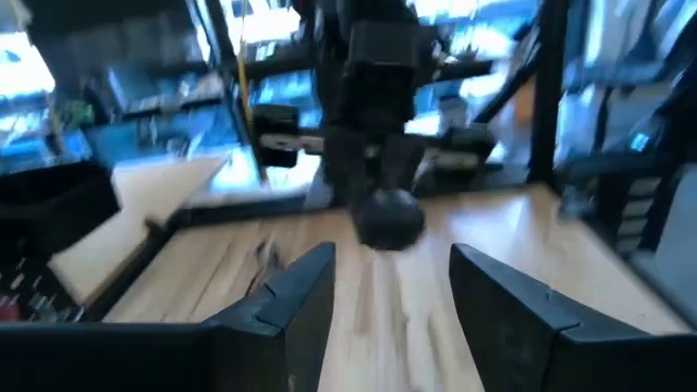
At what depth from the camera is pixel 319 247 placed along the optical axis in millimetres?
102

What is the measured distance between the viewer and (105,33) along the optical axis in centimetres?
285.2

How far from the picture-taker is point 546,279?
44.7cm

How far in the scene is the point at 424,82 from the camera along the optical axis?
0.248 m

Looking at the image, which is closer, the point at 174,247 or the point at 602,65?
the point at 174,247

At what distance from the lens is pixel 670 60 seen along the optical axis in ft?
5.020

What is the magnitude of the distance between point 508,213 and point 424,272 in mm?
201

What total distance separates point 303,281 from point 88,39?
376.5 cm

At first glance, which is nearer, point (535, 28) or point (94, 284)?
point (535, 28)

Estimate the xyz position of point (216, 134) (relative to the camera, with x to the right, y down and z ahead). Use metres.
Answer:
(-1.147, -0.549, 2.978)

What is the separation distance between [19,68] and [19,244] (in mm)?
3723

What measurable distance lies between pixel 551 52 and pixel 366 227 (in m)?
0.493

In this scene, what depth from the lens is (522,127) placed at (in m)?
0.631

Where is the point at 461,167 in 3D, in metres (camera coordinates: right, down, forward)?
(0.087, -0.026, 0.281)

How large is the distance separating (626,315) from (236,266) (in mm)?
533

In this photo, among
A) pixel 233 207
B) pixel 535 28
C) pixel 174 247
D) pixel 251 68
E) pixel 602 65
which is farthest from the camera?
pixel 602 65

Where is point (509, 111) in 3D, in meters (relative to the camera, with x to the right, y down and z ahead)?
(0.279, -0.156, 0.622)

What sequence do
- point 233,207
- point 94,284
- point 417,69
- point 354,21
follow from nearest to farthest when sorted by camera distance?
point 417,69
point 354,21
point 94,284
point 233,207

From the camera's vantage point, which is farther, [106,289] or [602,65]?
[602,65]

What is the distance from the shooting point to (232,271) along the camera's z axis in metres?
0.572

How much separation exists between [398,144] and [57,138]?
8.336 ft

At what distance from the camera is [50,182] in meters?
0.339

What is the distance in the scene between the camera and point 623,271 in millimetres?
437
